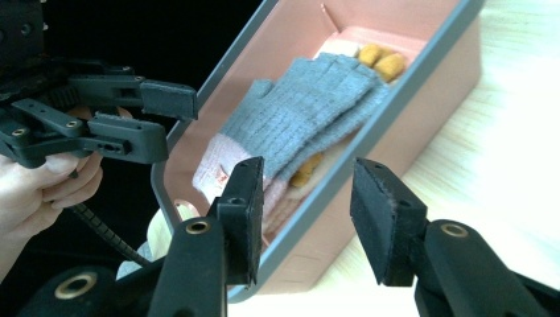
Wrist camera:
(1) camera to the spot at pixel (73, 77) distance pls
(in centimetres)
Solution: 20.0 centimetres.
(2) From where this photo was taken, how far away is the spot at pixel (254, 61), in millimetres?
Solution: 304 millimetres.
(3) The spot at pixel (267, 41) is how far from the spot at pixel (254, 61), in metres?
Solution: 0.024 metres.
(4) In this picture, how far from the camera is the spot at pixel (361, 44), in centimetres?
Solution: 30.3 centimetres.
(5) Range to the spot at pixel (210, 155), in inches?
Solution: 9.9 inches.
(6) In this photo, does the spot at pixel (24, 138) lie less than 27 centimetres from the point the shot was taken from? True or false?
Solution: True.
